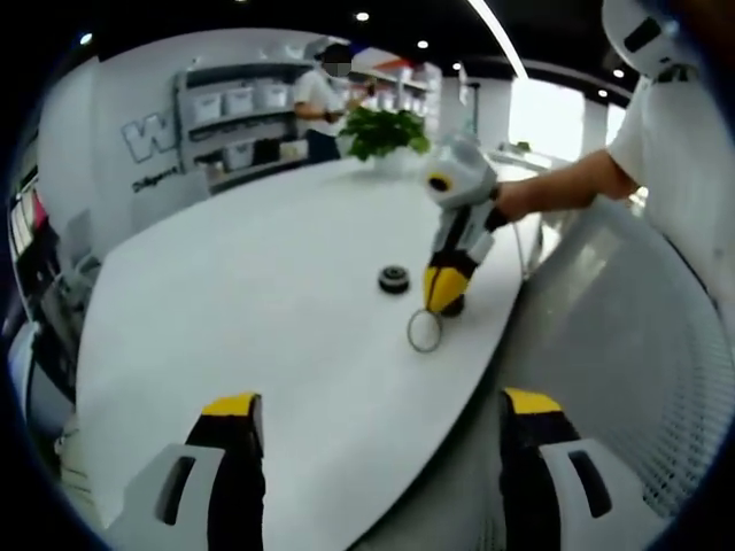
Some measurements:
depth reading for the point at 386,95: 282.8 cm
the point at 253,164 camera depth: 198.2 cm
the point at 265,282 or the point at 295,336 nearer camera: the point at 295,336
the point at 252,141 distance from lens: 185.6 cm
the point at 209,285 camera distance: 34.9 cm
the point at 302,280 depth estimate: 35.3 cm
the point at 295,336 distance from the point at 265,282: 13.0 cm
